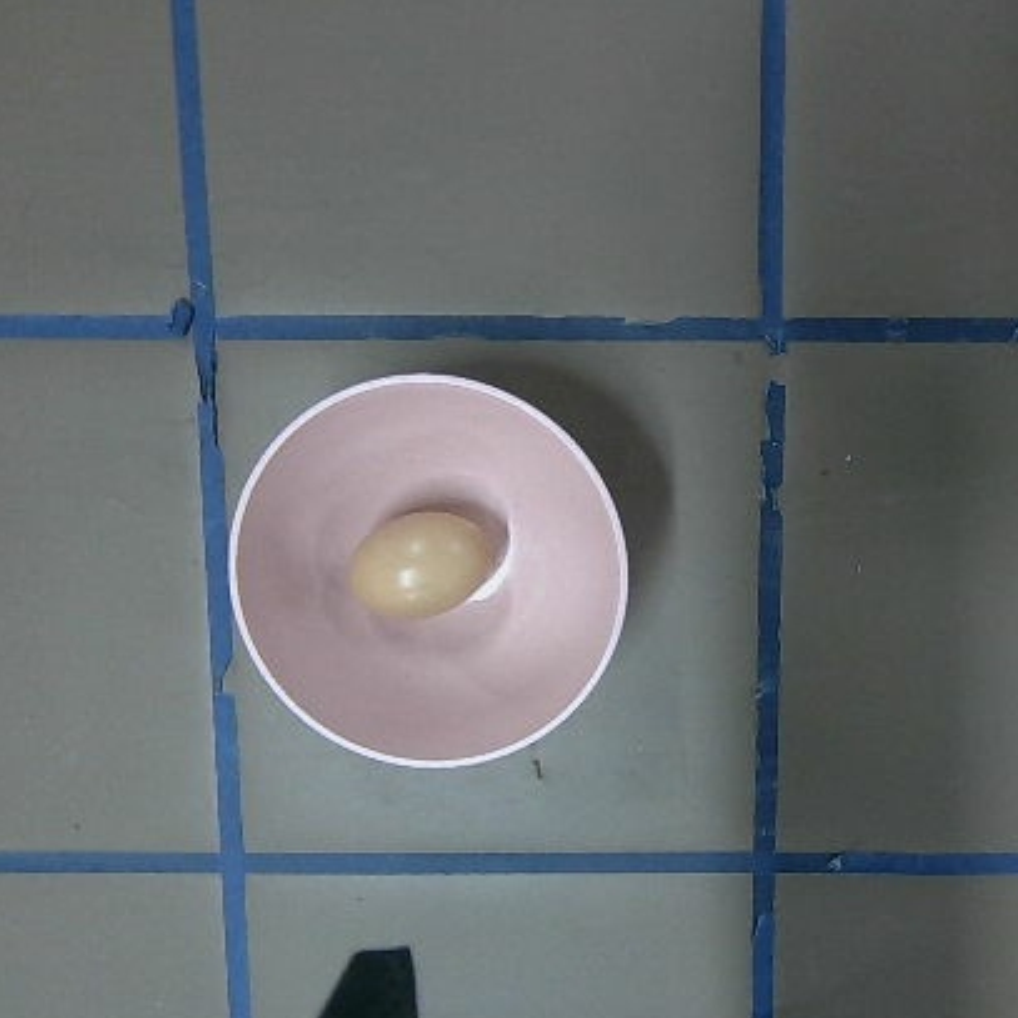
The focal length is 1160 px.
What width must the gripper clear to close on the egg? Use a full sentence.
Width-wise, the egg comes in at 56 millimetres.
